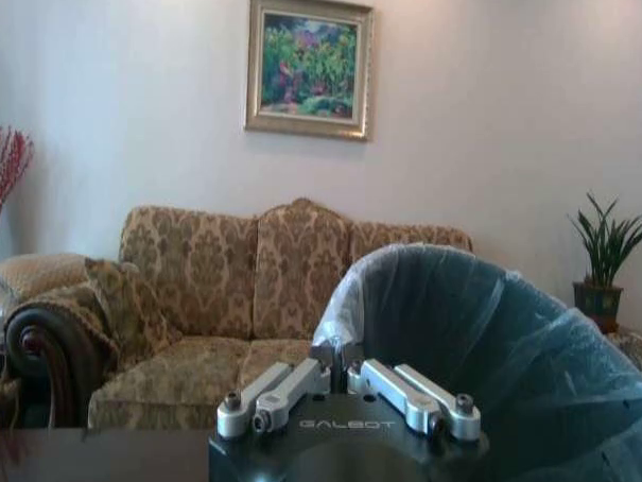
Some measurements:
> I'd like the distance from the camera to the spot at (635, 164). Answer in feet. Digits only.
8.4
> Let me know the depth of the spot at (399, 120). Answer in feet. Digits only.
7.6
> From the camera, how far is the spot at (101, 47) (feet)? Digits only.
6.9
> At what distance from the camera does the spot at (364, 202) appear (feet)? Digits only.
7.6
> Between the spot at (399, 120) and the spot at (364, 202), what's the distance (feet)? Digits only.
1.6
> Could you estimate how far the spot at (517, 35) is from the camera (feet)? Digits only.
7.9
